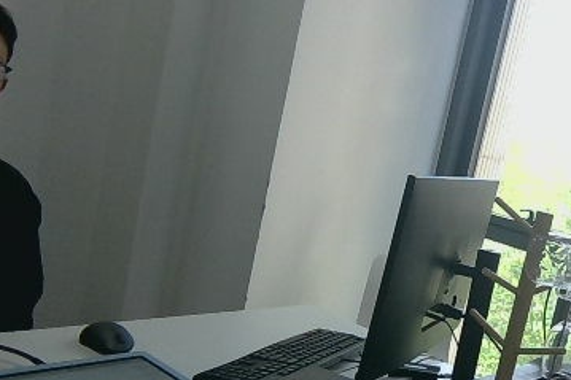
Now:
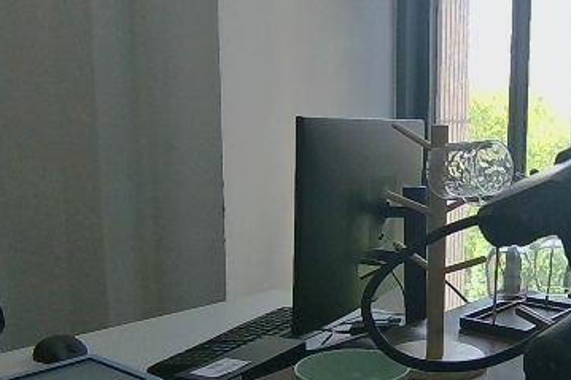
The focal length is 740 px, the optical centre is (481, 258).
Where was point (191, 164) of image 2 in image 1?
[242, 157]
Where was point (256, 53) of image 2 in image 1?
[327, 62]
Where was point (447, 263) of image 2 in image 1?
[523, 344]
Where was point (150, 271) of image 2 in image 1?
[176, 250]
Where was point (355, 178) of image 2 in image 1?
[439, 236]
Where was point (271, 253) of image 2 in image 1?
[298, 257]
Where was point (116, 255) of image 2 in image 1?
[147, 229]
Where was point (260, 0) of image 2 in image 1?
[341, 12]
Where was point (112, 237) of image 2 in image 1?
[147, 211]
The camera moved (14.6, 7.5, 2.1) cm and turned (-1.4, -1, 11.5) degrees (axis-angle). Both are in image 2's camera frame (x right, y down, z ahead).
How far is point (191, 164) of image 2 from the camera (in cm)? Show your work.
In image 1: (242, 157)
Lens distortion: small
Corrected for the turn = (242, 157) rotated by (1.4, 1, -11.5) degrees = (238, 188)
Disparity in x = 238 - 191 = 47 px
Pixels from centre = 238 - 481 = -243 px
Depth = (focal length * move right - pixels from centre * move ahead) / disparity = (740 * 14.6 - (-243) * 2.1) / 47 = (10804 - (-510.3)) / 47 = 11314.3 / 47 = 240.7 cm
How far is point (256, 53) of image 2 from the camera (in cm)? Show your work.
In image 1: (327, 62)
Lens distortion: small
Corrected for the turn = (327, 62) rotated by (1.4, 1, -11.5) degrees = (302, 77)
Disparity in x = 302 - 256 = 46 px
Pixels from centre = 302 - 481 = -179 px
Depth = (focal length * move right - pixels from centre * move ahead) / disparity = (740 * 14.6 - (-179) * 2.1) / 46 = (10804 - (-375.9)) / 46 = 11179.9 / 46 = 243.0 cm
